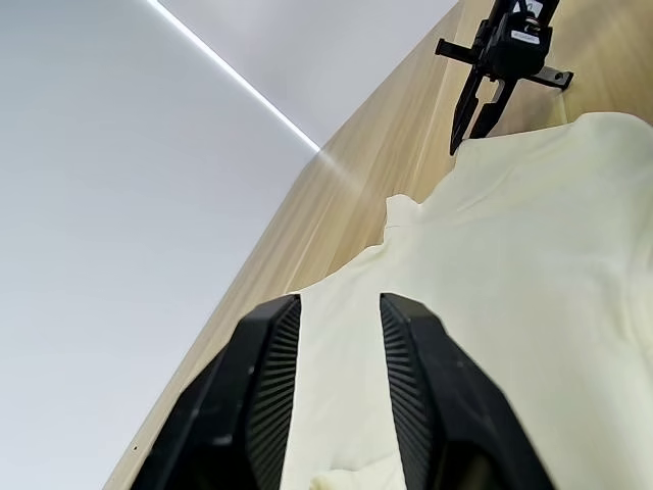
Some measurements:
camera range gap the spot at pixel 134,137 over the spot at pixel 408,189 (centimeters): 30.3
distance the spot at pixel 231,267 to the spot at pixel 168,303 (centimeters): 16.3
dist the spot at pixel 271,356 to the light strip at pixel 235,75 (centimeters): 105.5
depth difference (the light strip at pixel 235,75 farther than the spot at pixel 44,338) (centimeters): 36.8
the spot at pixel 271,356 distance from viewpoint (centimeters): 6.8
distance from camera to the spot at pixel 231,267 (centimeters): 77.6
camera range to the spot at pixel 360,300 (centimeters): 33.7
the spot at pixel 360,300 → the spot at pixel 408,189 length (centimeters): 16.5
